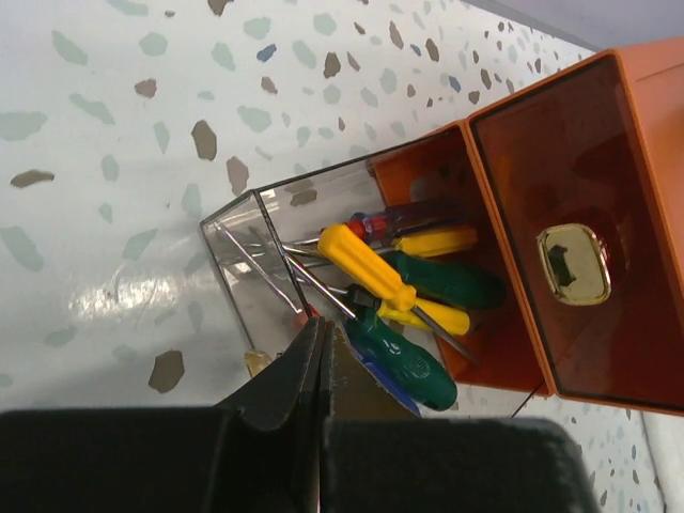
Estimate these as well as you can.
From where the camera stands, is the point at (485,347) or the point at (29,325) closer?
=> point at (29,325)
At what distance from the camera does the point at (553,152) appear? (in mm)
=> 186
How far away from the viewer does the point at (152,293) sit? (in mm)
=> 185
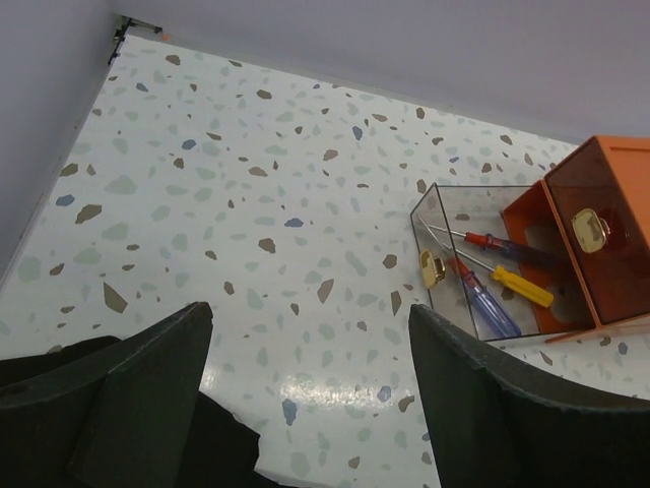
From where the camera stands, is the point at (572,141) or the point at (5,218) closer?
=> point at (5,218)
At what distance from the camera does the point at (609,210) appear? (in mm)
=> 346
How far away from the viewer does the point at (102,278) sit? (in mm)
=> 353
